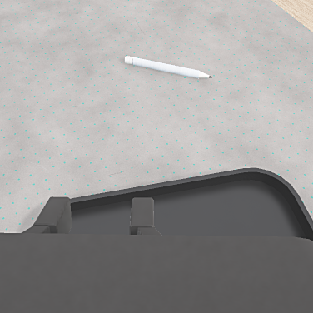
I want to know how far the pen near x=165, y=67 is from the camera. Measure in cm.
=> Seen from the camera, the pen near x=165, y=67 lies at a depth of 40.2 centimetres.
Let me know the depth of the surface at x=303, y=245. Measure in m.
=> In camera coordinates, the surface at x=303, y=245 has a depth of 0.085 metres.
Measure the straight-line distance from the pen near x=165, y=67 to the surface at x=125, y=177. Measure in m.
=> The segment joining the pen near x=165, y=67 and the surface at x=125, y=177 has a length of 0.149 metres.
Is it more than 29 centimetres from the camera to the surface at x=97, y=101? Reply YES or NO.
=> YES
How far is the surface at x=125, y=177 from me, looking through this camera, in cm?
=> The camera is separated from the surface at x=125, y=177 by 32.0 centimetres.
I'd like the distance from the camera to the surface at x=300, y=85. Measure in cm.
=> The surface at x=300, y=85 appears at a camera distance of 40.6 centimetres.
